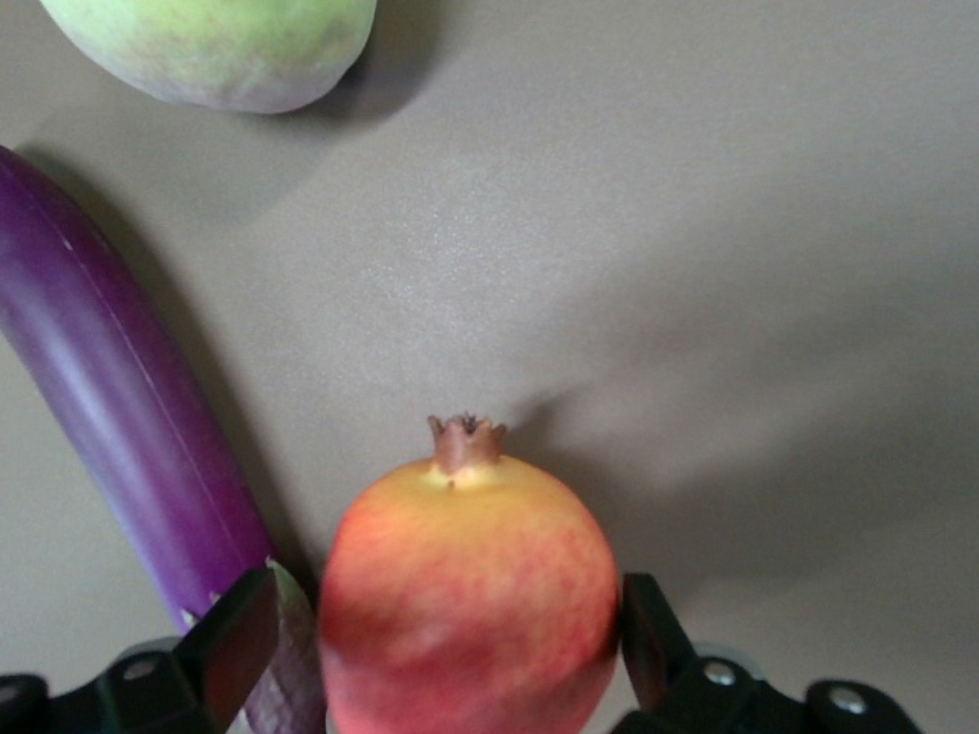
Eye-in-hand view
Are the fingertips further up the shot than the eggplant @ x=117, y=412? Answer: no
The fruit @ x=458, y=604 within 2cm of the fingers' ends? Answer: no
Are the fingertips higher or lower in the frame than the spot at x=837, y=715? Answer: higher
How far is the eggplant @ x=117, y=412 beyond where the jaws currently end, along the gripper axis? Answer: 18mm
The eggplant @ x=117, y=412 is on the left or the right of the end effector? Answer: left
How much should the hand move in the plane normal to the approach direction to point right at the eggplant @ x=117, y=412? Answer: 101mm to the left and 45mm up
